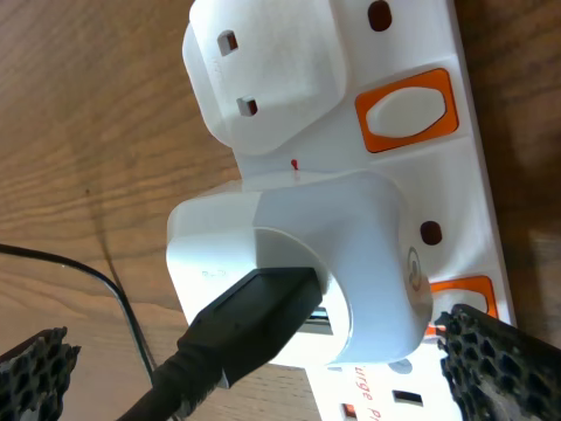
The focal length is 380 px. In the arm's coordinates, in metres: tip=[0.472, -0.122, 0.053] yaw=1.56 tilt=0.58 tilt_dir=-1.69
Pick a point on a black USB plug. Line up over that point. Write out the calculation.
Black USB plug: pixel (237, 335)
Going straight down, the gripper lands at: (331, 251)
Gap right in the image: about 0.015 m (measured in the arm's xy plane; from this camera angle, the point appears left of the landing spot)
Gap up in the image: about 0.026 m (measured in the arm's xy plane; from this camera angle, the point appears below the landing spot)
Image right, in the arm's axes = (cos(yaw), sin(yaw)) = (cos(1.56), sin(1.56)) = (0.011, 1.000)
Image up, in the arm's axes = (-sin(yaw), cos(yaw)) = (-1.000, 0.011)
Move = gap right * image right + gap up * image up = 0.015 * (0.011, 1.000) + 0.026 * (-1.000, 0.011) = (-0.026, 0.015) m
Goal = tip + move = (0.472, -0.122) + (-0.026, 0.015) = (0.446, -0.107) m
Distance to move = sqrt((-0.026)^2 + 0.015^2) = 0.030 m
Already lined up (within 0.02 m)? 0.030 >= 0.02, so no
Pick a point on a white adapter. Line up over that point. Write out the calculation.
White adapter: pixel (331, 88)
Going straight down, the gripper lands at: (331, 251)
Gap right in the image: about 0.006 m
Gap up in the image: about 0.061 m
Image right, in the arm's axes = (cos(yaw), sin(yaw)) = (cos(1.56), sin(1.56)) = (0.011, 1.000)
Image up, in the arm's axes = (-sin(yaw), cos(yaw)) = (-1.000, 0.011)
Move = gap right * image right + gap up * image up = 0.006 * (0.011, 1.000) + 0.061 * (-1.000, 0.011) = (-0.061, 0.007) m
Goal = tip + move = (0.472, -0.122) + (-0.061, 0.007) = (0.411, -0.115) m
Distance to move = sqrt((-0.061)^2 + 0.007^2) = 0.061 m
Already lined up (within 0.02 m)? 0.061 >= 0.02, so no
